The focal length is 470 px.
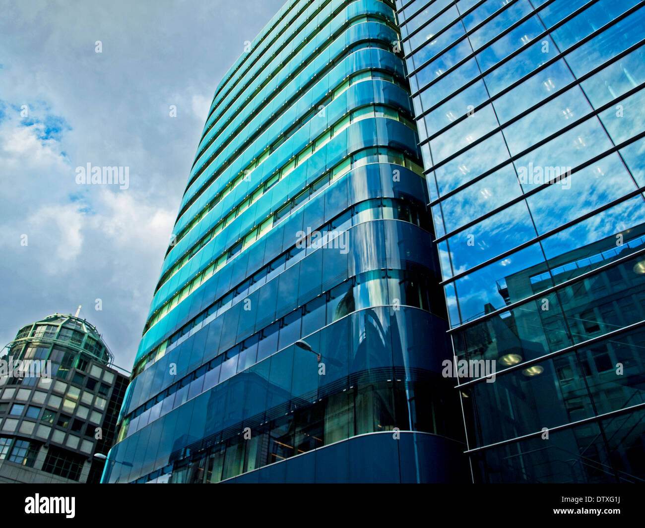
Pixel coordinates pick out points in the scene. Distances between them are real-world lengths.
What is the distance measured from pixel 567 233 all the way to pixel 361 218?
26.0 ft

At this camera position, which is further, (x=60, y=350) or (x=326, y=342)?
(x=60, y=350)

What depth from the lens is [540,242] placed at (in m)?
14.4

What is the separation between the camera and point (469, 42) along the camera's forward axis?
21766 millimetres

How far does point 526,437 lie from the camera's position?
11898 millimetres

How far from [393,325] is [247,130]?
2434 cm

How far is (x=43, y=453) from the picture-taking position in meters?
55.6

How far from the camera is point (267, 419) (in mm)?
17578

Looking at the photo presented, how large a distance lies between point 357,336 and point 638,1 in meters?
15.1

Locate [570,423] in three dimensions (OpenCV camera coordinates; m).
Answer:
(5.98, 3.83, 11.36)

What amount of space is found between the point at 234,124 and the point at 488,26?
75.4ft

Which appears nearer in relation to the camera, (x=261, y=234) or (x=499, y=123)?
(x=499, y=123)

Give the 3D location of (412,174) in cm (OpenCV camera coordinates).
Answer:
(397, -396, 2092)

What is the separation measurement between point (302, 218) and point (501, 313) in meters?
11.2

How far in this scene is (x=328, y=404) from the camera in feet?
51.6

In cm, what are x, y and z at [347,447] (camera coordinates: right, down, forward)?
(75, 552, 1416)

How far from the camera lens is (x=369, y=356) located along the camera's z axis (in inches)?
603

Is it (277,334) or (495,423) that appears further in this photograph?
(277,334)

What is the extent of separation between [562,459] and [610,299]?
420 centimetres

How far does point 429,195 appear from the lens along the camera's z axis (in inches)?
735

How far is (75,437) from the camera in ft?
195
